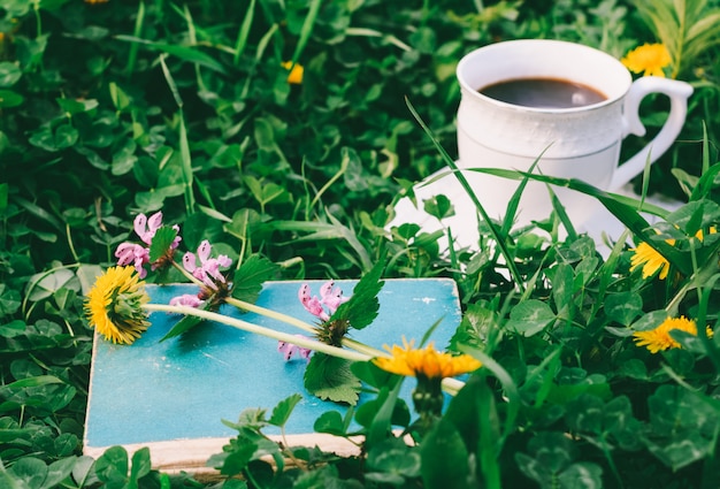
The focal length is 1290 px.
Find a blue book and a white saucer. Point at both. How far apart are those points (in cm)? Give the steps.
Blue book: at (236, 372), depth ≈ 53.1 cm
White saucer: at (470, 218), depth ≈ 65.3 cm
Offset in the image plane ≈ 12.6 cm
Depth offset = 65.3 - 53.1 = 12.2 cm
Total distance = √(offset in the image plane² + depth offset²) = √(12.6² + 12.2²) = 17.5 cm
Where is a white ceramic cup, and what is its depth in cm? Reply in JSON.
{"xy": [553, 127], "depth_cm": 60.8}
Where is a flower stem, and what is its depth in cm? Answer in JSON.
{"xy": [293, 339], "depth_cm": 51.8}
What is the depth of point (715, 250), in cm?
51.6
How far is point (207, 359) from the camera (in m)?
0.537
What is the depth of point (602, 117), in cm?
61.4
